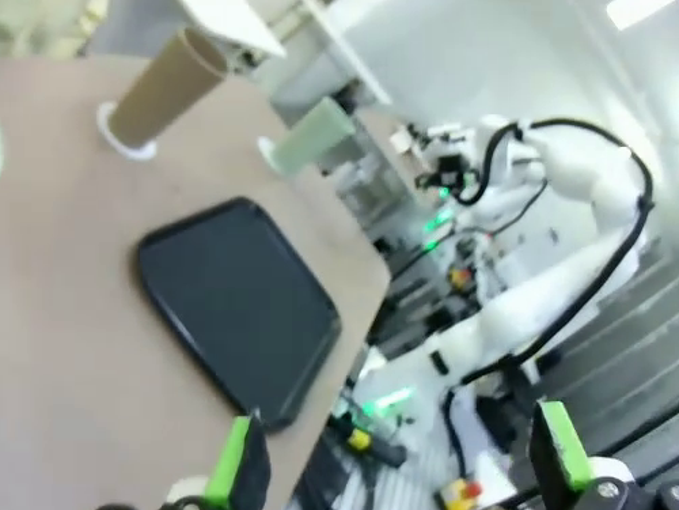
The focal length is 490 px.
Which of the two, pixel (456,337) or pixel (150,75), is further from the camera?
Pixel (456,337)
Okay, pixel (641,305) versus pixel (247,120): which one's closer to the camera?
Pixel (247,120)
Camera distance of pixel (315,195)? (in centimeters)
Around 106.2 centimetres
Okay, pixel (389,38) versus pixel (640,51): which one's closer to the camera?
Pixel (640,51)
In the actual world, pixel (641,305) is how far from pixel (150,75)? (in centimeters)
Around 536.3 centimetres
